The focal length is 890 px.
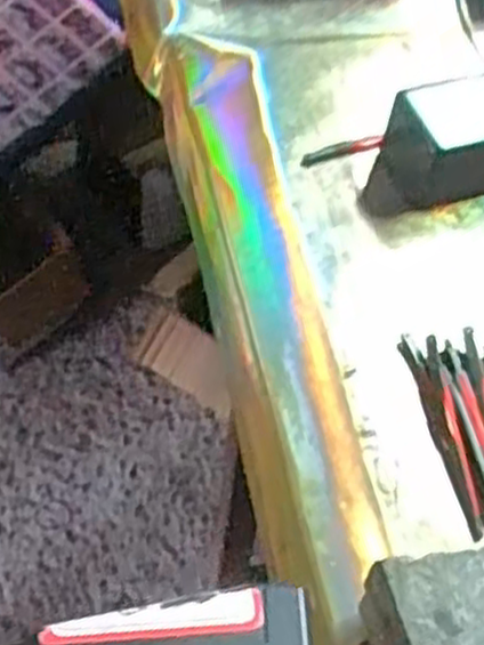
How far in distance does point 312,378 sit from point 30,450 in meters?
0.630

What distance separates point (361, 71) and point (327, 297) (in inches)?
7.51

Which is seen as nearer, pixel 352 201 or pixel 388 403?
pixel 388 403

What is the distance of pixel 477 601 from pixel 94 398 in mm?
754

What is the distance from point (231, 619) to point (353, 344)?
255 millimetres

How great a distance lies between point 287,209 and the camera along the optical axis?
0.505 m

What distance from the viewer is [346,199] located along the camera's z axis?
0.513 m

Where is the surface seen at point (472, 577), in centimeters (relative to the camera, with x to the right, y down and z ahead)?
(8.8, 9.7, 33.9)

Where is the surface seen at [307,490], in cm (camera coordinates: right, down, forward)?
(3.1, 8.0, 42.6)

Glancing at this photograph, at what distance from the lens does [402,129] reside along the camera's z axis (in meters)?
0.503

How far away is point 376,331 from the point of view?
18.23 inches

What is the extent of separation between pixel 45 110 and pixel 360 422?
2.321 ft

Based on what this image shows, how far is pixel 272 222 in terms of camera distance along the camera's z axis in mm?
507

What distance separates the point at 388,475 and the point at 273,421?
0.065 metres

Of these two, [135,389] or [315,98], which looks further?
[135,389]

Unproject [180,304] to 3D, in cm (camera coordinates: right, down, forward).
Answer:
(-6.4, -1.9, 92.6)

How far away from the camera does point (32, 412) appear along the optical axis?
1026 millimetres

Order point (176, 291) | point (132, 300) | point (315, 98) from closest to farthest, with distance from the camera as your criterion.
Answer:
point (315, 98) < point (176, 291) < point (132, 300)

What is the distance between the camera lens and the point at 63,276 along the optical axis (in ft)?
3.237

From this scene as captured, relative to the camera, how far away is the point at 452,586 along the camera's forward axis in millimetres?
337

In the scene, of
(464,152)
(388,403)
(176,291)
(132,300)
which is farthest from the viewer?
(132,300)

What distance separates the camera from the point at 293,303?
47.4cm

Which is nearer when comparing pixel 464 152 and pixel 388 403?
pixel 388 403
